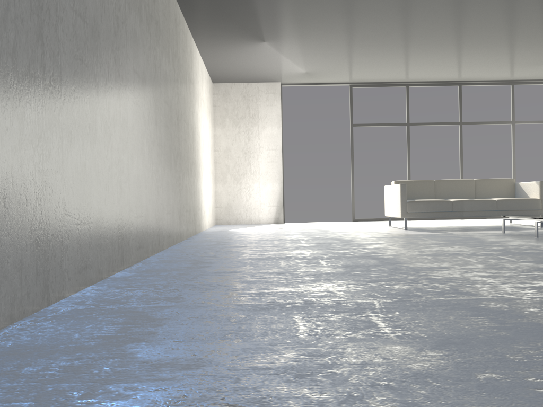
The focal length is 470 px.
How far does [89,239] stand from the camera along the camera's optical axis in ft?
7.63

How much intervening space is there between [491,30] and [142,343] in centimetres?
613

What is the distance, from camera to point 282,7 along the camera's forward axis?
16.7 feet

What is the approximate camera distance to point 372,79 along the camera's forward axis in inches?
324

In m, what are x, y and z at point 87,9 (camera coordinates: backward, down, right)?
(-2.36, -0.97, -0.92)

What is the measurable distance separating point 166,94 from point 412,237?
2.82 m

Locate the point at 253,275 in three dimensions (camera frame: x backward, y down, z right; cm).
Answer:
(-254, 39, -10)

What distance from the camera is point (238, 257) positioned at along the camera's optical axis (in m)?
3.37

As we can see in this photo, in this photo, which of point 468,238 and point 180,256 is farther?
point 468,238

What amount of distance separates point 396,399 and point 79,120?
1.90m

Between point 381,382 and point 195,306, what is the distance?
0.96 metres

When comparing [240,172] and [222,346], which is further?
[240,172]

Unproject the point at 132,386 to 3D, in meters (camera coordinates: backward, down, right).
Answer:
(-1.03, 0.40, -0.31)

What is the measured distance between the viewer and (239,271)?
106 inches

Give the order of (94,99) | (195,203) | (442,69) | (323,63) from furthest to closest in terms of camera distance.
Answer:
(442,69), (323,63), (195,203), (94,99)

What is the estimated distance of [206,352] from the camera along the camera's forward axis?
1261 mm

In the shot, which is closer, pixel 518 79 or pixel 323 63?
pixel 323 63

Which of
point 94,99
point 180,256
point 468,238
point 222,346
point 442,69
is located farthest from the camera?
point 442,69

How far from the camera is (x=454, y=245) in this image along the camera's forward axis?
3.97 meters

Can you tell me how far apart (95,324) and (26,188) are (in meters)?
0.57

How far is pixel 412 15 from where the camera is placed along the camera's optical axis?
17.7ft

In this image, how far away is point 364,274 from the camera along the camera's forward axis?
8.20ft

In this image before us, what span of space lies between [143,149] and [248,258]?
1100mm
